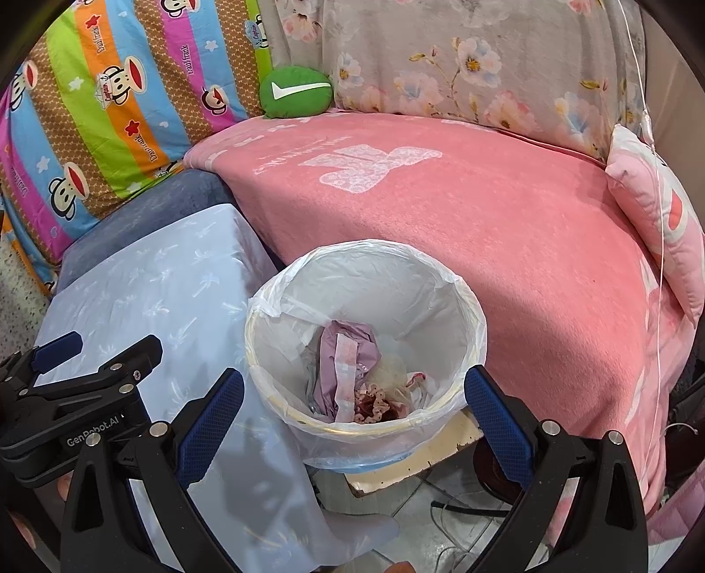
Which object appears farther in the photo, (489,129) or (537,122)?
(489,129)

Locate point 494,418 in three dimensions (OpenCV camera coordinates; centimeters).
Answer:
(5.0, 4.3, 8.1)

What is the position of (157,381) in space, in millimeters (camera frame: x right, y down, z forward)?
(-233, 100, 249)

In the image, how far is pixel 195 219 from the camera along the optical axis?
0.517 meters

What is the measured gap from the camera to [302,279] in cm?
34.7

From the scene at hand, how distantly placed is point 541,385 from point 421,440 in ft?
0.539

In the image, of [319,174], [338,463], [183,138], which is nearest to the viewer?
[338,463]

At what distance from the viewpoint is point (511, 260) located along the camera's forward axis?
27.9 cm

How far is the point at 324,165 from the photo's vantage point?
1.661 ft

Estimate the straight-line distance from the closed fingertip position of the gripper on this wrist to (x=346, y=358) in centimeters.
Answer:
26.7

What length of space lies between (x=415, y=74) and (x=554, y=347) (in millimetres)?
967

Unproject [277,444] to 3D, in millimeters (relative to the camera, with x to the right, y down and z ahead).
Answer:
(-67, 128, 206)

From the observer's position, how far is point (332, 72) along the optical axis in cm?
94.4

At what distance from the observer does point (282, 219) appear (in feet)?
1.790

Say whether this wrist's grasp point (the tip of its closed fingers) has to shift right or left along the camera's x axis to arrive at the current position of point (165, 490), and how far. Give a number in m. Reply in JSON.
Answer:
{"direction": "left", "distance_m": 0.044}

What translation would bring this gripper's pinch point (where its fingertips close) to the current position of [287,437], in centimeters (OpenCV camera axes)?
(-6.1, 9.0, 8.9)

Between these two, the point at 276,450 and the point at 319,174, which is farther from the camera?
the point at 319,174

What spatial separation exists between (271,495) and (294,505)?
2.1 cm

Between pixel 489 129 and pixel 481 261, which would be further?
pixel 489 129

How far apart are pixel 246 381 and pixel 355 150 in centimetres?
53.7

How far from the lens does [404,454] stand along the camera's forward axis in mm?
257

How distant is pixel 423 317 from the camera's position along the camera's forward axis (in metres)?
0.378

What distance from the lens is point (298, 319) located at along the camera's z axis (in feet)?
1.186

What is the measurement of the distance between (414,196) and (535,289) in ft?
0.756

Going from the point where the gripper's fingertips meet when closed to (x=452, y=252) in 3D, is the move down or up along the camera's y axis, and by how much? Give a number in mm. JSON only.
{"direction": "up", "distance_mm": 89}

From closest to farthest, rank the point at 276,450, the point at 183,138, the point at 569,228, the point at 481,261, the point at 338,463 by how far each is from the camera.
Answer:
1. the point at 276,450
2. the point at 338,463
3. the point at 481,261
4. the point at 569,228
5. the point at 183,138

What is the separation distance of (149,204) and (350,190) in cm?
79.3
